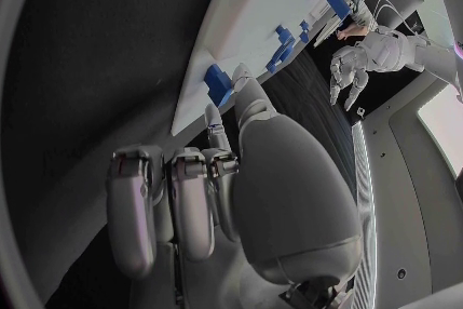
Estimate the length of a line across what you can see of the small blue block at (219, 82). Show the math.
Physical span ~ 2.1 cm
Opposite edges: (208, 94), (227, 75)
Span in the image = sqrt((227 - 208)**2 + (94 - 75)**2) = 27 px
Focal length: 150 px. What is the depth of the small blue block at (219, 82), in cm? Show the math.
Distance from the camera = focal length * physical span / span in the image = 150 * 2.1 / 27 = 11.7 cm
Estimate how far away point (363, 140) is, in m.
2.191
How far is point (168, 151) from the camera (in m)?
0.208
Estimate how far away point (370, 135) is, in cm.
207.6
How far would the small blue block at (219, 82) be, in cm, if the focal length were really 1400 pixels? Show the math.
Distance from the camera = focal length * physical span / span in the image = 1400 * 2.1 / 27 = 108.9 cm
